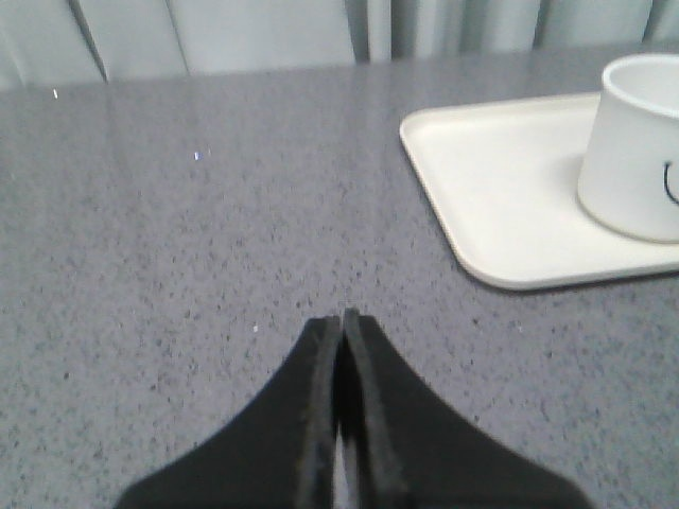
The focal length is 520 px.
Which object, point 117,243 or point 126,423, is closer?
point 126,423

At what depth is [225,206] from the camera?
0.38m

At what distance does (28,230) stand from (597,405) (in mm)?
369

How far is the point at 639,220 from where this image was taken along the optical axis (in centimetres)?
32.5

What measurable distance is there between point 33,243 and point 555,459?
0.34 meters

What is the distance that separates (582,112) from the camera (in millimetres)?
479

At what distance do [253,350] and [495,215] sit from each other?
192 mm

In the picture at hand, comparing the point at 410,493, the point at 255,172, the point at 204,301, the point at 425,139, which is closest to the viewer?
the point at 410,493

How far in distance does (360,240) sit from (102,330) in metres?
0.16

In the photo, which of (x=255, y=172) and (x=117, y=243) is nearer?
(x=117, y=243)

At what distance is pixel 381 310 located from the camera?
0.975 feet

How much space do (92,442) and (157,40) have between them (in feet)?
1.42

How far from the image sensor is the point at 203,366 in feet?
0.88

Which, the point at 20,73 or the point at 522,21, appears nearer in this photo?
the point at 20,73

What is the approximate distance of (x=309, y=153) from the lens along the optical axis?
17.40 inches

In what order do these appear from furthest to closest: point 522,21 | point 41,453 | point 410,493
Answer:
point 522,21 → point 41,453 → point 410,493

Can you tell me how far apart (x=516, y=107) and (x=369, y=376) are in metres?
0.44

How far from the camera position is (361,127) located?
476 millimetres

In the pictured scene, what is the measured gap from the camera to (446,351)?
27.3 centimetres

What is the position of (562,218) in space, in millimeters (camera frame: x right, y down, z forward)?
(152, -8, 357)

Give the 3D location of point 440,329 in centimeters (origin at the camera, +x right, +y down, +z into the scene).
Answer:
(5.5, 5.4, 28.5)

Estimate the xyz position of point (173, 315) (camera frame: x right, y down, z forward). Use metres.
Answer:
(-0.095, 0.048, 0.298)

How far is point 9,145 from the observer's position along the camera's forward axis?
464 millimetres
